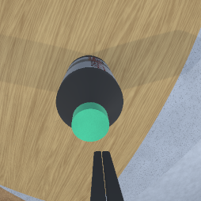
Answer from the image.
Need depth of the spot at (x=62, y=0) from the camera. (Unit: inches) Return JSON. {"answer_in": 9.2}
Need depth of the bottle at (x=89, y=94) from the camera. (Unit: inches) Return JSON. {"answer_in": 6.2}
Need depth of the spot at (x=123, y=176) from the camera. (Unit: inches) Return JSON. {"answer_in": 14.4}
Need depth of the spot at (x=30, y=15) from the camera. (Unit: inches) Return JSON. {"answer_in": 9.3}
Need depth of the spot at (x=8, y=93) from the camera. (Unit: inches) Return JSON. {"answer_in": 11.0}
